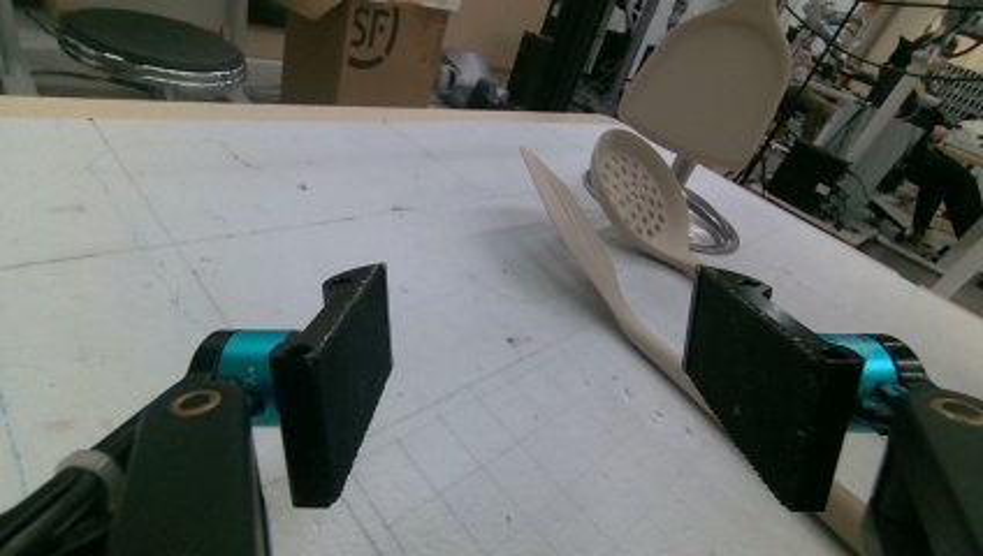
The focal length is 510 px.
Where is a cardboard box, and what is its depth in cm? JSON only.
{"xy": [362, 45], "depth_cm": 162.8}
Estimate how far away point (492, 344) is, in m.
0.232
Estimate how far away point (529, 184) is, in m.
0.408
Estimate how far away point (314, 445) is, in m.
0.070
